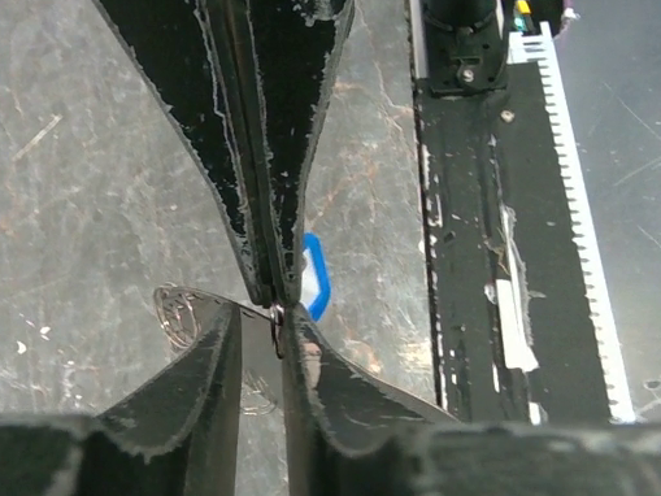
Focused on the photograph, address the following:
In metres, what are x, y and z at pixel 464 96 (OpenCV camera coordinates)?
(0.122, -0.141, 0.537)

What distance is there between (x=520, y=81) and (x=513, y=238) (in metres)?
0.161

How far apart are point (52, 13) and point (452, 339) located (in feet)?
1.937

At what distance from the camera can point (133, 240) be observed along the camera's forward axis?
50.0 centimetres

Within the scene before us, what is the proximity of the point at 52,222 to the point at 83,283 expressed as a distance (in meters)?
0.079

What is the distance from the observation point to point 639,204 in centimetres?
47.8

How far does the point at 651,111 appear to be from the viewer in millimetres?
514

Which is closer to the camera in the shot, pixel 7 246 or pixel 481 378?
pixel 481 378

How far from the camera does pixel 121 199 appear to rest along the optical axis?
521 millimetres

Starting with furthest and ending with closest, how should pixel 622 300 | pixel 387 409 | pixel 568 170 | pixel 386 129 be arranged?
pixel 386 129 > pixel 568 170 > pixel 622 300 > pixel 387 409

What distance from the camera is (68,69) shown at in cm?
60.0

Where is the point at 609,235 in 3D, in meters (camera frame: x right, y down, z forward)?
(0.218, -0.010, 0.468)

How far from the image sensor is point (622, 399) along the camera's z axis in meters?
0.415

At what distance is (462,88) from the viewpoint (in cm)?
53.2

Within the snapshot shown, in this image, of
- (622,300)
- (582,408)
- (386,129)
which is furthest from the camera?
(386,129)

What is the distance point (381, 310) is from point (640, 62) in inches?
13.10

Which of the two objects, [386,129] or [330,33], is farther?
[386,129]

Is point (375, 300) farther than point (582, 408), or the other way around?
point (375, 300)

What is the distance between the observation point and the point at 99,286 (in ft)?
1.588

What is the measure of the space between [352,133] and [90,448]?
0.514 meters

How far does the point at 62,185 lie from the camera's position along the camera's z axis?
533 millimetres

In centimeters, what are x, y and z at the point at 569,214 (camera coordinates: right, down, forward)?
(19.2, -2.7, 47.7)

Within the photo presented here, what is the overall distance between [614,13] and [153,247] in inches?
19.27
